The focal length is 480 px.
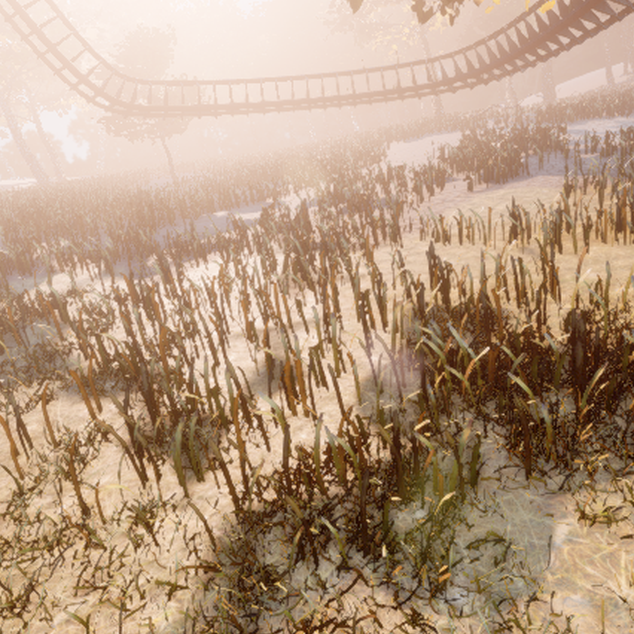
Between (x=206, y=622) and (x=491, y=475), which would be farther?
(x=491, y=475)

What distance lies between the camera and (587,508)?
5.33 m

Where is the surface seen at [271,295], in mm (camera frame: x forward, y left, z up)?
(12177, 1115, 623)

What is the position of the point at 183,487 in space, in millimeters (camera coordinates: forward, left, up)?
(6415, 1644, -2077)

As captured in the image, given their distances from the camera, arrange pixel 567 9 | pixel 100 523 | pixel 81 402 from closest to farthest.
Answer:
pixel 100 523
pixel 81 402
pixel 567 9

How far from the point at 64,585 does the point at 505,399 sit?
5.70 m

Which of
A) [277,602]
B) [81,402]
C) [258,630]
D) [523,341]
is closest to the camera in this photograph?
[258,630]

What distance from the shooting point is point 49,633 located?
17.1 ft

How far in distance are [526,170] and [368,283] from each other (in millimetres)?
12704

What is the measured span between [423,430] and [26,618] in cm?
473

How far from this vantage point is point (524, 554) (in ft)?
16.5

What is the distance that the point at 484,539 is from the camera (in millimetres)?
5051

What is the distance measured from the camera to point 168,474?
6.98m

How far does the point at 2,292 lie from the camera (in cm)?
1476

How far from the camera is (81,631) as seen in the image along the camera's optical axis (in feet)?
16.9

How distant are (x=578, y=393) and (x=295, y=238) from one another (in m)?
8.15

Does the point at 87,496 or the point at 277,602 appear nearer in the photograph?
the point at 277,602

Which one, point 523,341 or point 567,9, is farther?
point 567,9

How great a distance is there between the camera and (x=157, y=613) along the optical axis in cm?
515

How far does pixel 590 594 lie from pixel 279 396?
4.87 meters

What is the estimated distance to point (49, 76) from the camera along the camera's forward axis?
46059mm

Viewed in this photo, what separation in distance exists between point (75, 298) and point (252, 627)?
1130cm

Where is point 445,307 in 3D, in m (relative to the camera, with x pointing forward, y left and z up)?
(9.46, -2.60, 0.24)
